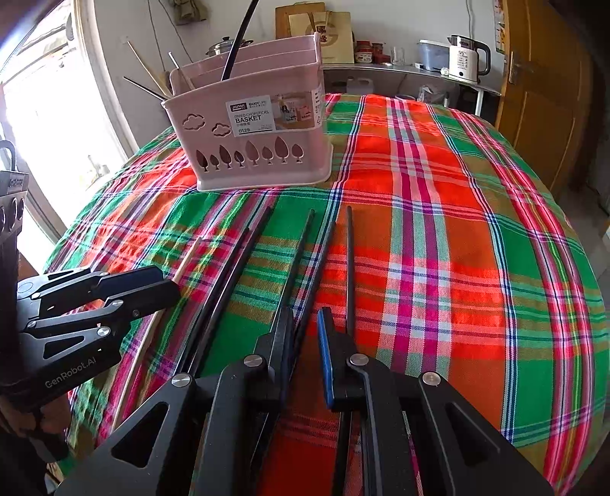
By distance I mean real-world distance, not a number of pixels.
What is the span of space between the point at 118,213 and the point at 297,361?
296 mm

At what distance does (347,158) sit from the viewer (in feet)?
0.76

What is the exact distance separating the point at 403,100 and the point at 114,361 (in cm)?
56.5

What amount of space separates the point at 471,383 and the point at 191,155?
289 mm

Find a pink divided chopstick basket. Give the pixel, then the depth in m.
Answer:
[256,134], 0.180 m

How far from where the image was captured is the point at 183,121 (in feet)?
0.56

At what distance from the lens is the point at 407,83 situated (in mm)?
1025

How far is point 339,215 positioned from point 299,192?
4.5cm

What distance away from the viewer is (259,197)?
0.665ft

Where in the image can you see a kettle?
[467,57]

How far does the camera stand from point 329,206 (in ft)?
0.61

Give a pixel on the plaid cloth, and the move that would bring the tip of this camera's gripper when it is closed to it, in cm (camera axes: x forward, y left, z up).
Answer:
[458,229], offset (2.2, -11.8, 5.7)

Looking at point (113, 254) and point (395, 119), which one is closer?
point (113, 254)

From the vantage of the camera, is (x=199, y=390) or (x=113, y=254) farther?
(x=113, y=254)

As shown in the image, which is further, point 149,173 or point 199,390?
point 149,173

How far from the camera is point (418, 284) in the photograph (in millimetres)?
132

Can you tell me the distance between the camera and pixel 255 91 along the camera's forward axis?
14.7 centimetres

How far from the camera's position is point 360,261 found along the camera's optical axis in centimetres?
14.8

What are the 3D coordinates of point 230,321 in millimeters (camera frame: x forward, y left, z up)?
(135, 45, -40)

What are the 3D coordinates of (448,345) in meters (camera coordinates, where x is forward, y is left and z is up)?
(0.106, -0.081, -0.049)
